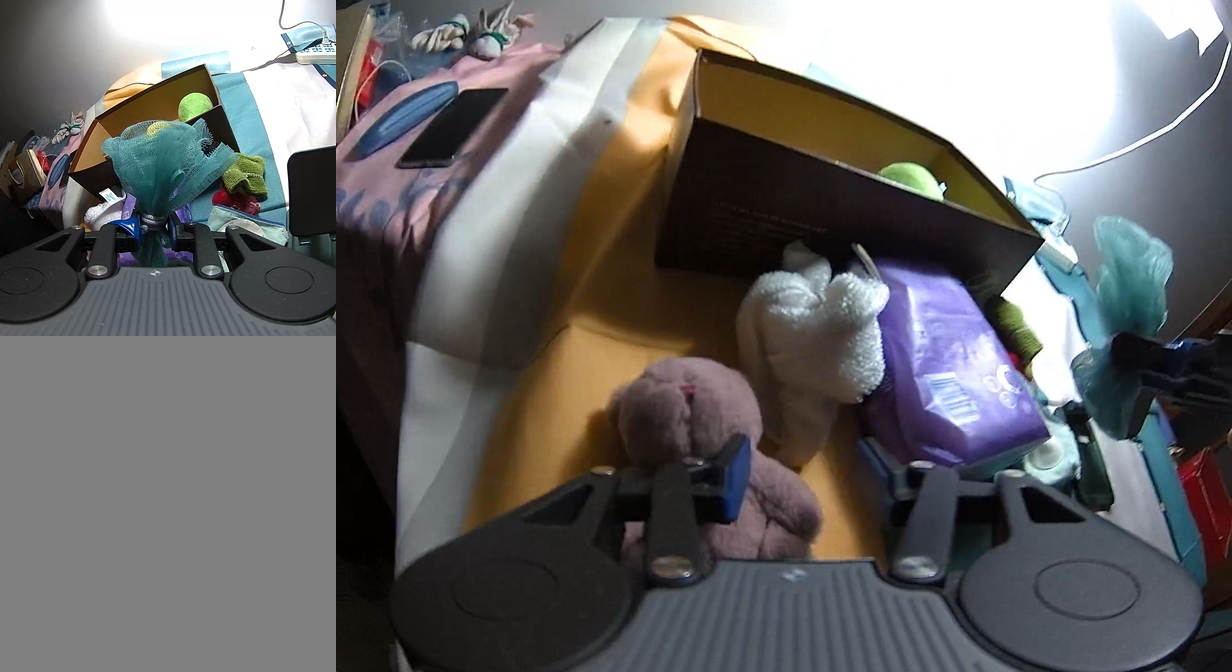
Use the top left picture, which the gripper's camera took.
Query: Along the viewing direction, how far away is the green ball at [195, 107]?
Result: About 36.2 cm.
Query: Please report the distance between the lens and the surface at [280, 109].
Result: About 32.6 cm.
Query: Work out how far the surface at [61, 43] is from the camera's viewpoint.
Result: About 57.1 cm.
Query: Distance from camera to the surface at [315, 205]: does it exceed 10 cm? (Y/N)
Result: Y.
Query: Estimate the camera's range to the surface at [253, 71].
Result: About 45.1 cm.
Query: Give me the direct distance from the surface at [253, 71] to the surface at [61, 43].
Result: About 71.8 cm.
